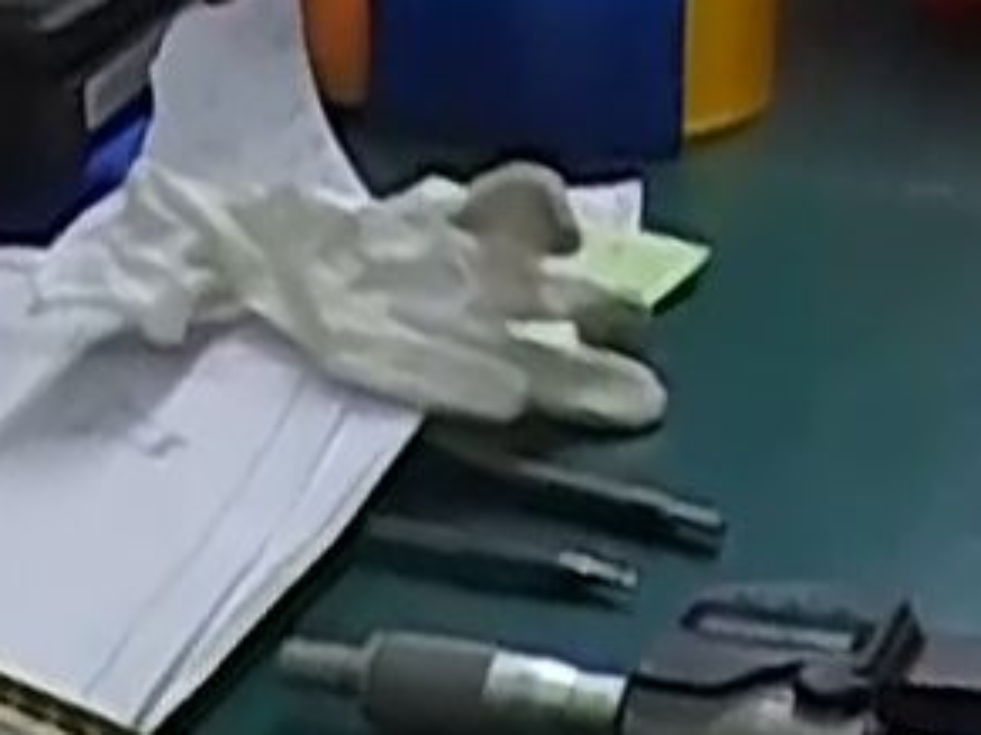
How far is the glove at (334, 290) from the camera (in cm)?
61.3
